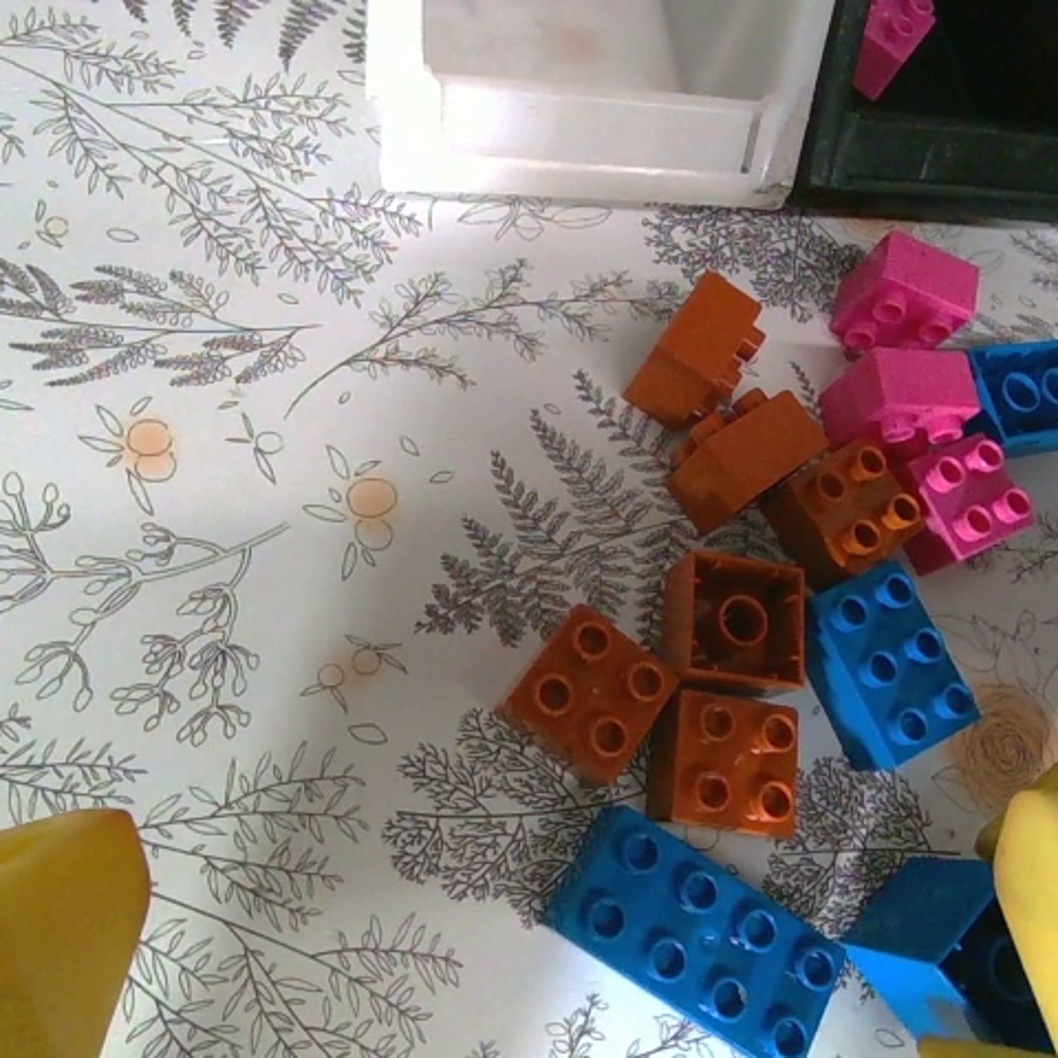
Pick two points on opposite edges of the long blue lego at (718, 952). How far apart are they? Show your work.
True size ≈ 6.5 cm
Edges: (576, 857), (820, 1020)
Apparent size = √((820 − 576)² + (1020 − 857)²) = 293 px
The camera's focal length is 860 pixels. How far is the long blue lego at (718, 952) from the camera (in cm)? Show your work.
Depth = focal length × true size / apparent size = 860 × 6.5 / 293 = 19.1 cm
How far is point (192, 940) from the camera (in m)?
0.186
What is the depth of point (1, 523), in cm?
20.3
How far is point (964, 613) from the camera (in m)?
0.259
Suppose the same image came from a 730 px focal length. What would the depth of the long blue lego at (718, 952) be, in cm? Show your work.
Depth = focal length × true size / apparent size = 730 × 6.5 / 293 = 16.2 cm
